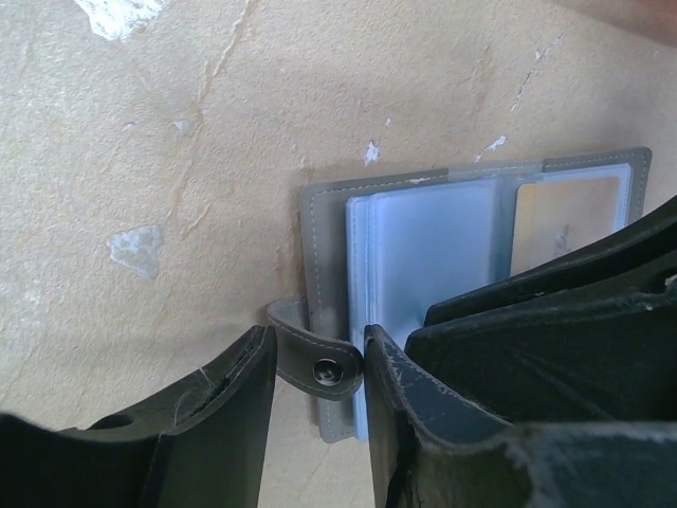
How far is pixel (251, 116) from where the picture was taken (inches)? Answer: In this image, the depth of pixel (251, 116) is roughly 5.7 in.
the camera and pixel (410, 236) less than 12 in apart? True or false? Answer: true
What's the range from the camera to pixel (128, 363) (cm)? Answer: Pixel (128, 363) has a depth from the camera of 15.3 cm.
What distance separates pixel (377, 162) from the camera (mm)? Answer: Seen from the camera, pixel (377, 162) lies at a depth of 164 mm.
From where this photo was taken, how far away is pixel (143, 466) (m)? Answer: The z-distance from the camera to pixel (143, 466) is 0.048 m.
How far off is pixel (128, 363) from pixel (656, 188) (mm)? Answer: Between pixel (656, 188) and pixel (128, 363), the distance is 242 mm.
